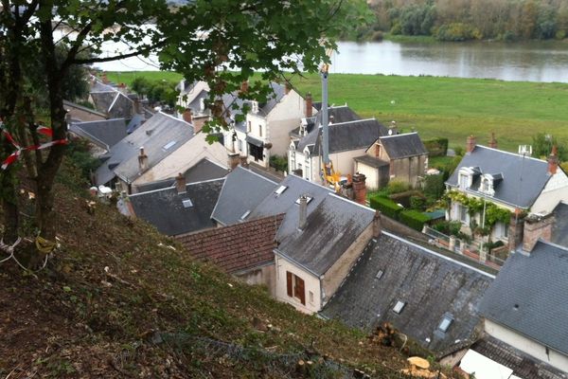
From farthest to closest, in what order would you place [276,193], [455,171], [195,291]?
1. [455,171]
2. [276,193]
3. [195,291]

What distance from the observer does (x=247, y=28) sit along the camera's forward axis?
223 inches

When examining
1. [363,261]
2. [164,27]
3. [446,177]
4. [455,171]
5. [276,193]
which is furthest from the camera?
[446,177]

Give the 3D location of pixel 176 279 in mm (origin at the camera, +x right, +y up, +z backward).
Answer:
(-1839, -1547, -10438)

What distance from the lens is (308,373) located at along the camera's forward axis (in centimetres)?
703

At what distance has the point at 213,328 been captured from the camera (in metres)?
7.64

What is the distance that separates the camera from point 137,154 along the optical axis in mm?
36469

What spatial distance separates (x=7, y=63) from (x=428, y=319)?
44.3 ft

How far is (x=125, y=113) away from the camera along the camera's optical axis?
5288 centimetres

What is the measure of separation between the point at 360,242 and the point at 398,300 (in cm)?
267

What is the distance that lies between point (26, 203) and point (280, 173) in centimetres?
3460

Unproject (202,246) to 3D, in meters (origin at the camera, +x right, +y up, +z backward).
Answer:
(-2.78, -1.95, -20.72)

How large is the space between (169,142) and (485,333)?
2355cm

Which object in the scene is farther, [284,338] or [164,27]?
[284,338]

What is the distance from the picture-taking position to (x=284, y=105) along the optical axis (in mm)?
45844

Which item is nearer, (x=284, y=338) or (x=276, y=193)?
(x=284, y=338)

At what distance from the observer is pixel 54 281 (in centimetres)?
698

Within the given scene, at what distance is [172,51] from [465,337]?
43.2 feet

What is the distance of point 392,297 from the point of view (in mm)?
18234

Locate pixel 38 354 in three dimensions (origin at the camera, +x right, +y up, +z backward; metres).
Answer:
(-2.19, -1.47, -5.45)

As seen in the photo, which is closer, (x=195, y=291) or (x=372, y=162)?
(x=195, y=291)

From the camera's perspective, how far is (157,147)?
3606 centimetres

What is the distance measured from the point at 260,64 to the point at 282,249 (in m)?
15.7
